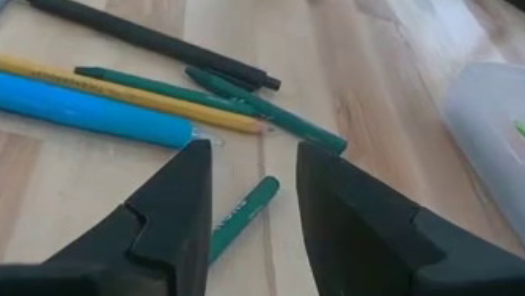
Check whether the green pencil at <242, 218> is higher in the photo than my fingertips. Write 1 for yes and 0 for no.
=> 0.
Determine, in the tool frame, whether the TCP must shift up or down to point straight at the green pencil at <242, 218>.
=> To aim directly at the green pencil at <242, 218>, the end effector must shift, in its own frame, down.
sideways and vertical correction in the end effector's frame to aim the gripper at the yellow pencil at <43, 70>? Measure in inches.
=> It's 3.2 in left and 0.8 in down in the gripper's frame.
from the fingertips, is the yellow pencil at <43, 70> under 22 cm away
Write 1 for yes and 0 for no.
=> 1
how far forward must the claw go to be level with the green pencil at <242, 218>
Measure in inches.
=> 2.8 in in the pointing direction.
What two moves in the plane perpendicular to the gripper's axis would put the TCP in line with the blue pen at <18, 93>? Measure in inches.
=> The in-plane displacement from the gripper axis to the blue pen at <18, 93> amounts to 3.4 in left and 0.9 in down.
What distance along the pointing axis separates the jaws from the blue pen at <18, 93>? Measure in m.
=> Estimated 0.092 m.
